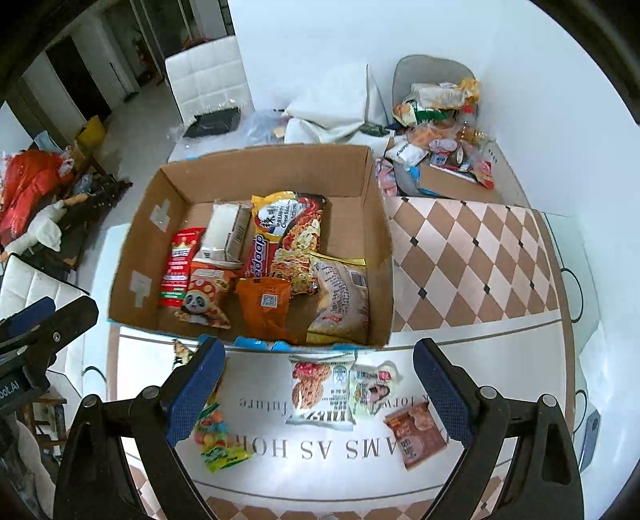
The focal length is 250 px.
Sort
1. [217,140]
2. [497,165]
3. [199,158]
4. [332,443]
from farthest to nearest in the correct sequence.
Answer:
[217,140] > [497,165] > [199,158] > [332,443]

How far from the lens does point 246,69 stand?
2.299ft

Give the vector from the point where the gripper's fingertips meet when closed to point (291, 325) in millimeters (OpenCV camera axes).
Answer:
(-36, 33, 184)

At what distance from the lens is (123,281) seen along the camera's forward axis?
0.254m

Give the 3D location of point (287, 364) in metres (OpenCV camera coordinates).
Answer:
(-0.040, 0.119, 0.301)

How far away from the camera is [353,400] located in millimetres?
281

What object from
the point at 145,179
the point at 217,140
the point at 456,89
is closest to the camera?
the point at 456,89

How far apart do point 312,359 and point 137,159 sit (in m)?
2.288

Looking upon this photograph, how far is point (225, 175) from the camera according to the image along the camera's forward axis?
0.338 meters

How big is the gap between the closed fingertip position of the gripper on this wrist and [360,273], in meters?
0.195

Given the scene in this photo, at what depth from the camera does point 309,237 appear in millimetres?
317

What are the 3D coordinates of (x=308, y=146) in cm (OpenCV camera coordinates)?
(-1.3, -16.4, 29.4)

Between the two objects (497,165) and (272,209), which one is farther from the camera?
(497,165)

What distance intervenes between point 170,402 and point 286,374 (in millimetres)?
252

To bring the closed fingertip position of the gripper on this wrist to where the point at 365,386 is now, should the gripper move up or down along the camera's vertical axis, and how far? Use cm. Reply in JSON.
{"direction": "down", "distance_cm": 10.9}

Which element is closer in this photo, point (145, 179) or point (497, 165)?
point (497, 165)

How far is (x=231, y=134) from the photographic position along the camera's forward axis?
0.899 meters

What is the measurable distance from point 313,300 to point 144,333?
28.3cm

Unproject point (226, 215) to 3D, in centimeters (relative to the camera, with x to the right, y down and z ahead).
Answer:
(-13.7, -8.5, 34.7)

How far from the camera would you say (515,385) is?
0.264 metres

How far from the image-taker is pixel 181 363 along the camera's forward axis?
0.269 metres

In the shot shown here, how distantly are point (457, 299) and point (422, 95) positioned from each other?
0.752 metres

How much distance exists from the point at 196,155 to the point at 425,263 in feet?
3.225

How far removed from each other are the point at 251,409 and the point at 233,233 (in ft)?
0.802

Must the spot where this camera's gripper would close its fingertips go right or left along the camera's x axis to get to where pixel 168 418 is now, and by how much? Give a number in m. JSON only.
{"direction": "left", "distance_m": 0.048}

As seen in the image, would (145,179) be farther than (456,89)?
Yes

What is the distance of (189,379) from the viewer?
7.4 cm
